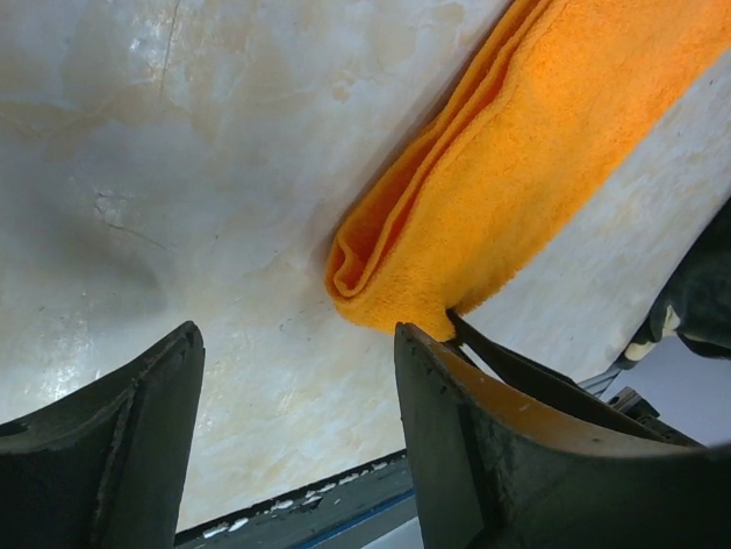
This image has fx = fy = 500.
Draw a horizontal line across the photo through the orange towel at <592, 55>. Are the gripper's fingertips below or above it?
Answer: below
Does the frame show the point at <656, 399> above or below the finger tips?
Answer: below
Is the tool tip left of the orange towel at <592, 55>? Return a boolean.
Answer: true
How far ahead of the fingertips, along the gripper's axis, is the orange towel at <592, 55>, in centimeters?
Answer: 10.8 cm
